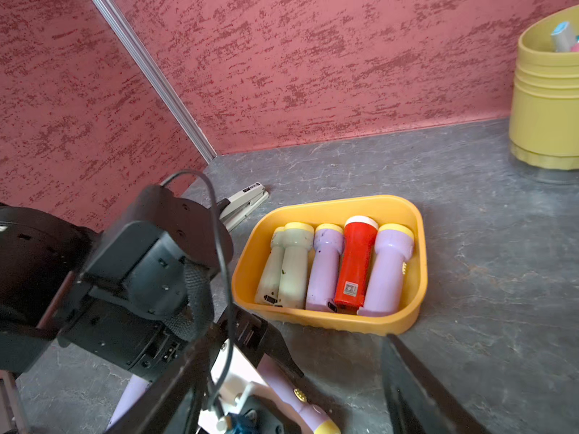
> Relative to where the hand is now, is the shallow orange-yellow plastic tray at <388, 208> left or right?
right
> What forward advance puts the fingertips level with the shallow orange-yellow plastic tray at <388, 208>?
roughly 23.7 cm
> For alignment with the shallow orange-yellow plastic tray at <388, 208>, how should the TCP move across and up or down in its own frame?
right 12.9 cm, down 5.6 cm
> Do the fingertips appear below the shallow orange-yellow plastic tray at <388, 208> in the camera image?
yes
